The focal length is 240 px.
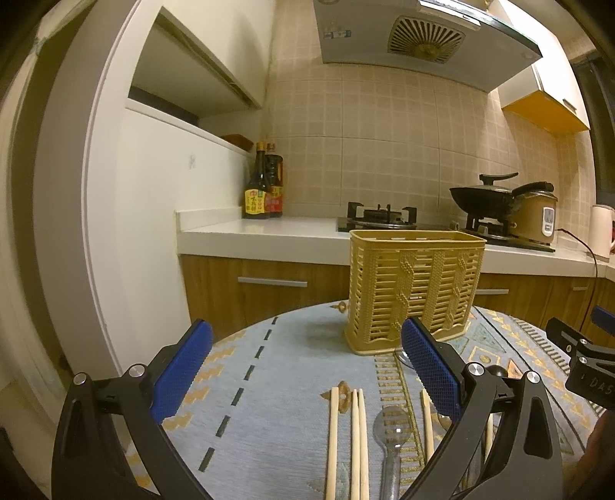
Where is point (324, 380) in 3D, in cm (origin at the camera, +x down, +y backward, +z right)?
(13.4, -23.0, 1.9)

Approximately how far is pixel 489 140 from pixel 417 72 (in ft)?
1.602

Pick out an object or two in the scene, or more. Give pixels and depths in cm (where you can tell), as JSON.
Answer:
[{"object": "clear plastic spoon", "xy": [392, 438]}, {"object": "yellow slatted utensil basket", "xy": [413, 288], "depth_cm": 25.0}, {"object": "white kitchen counter", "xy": [269, 230]}]

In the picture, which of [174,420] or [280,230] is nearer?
[174,420]

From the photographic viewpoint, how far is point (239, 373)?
236 millimetres

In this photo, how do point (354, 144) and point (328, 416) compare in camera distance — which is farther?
point (354, 144)

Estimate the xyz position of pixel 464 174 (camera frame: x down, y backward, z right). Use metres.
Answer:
(-0.380, -0.880, 0.729)

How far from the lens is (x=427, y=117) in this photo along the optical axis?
846 millimetres

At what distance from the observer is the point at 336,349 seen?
28.7 centimetres

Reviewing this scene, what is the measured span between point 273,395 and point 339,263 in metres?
0.275

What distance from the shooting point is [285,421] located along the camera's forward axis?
17.5cm

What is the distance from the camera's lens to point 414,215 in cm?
70.5

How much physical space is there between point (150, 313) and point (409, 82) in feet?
4.244

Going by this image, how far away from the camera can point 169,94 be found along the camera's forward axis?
62.9 cm

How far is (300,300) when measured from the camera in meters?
0.468

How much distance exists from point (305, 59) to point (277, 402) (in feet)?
4.155

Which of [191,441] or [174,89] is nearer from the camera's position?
[191,441]

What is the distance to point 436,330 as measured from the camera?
274 mm
